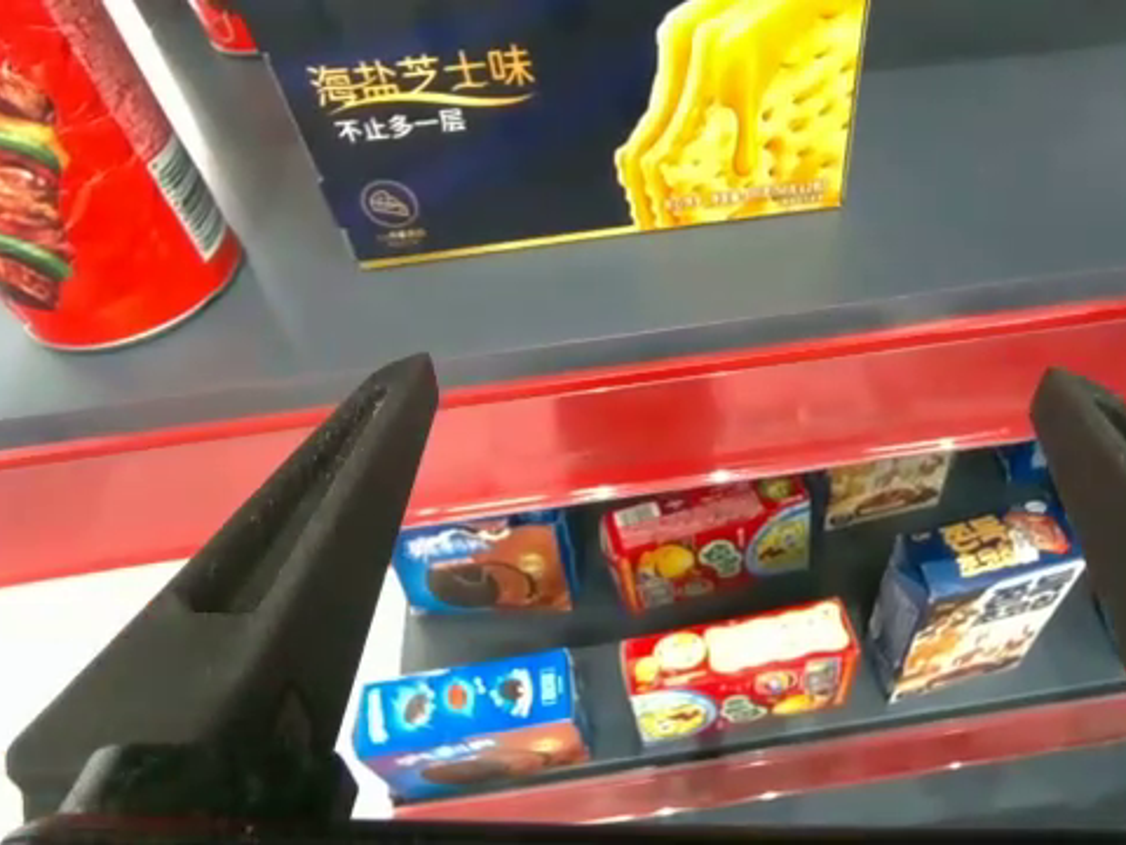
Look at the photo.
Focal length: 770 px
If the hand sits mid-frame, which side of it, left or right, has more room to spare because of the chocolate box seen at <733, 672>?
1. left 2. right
1
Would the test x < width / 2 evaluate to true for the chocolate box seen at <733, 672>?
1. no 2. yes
1
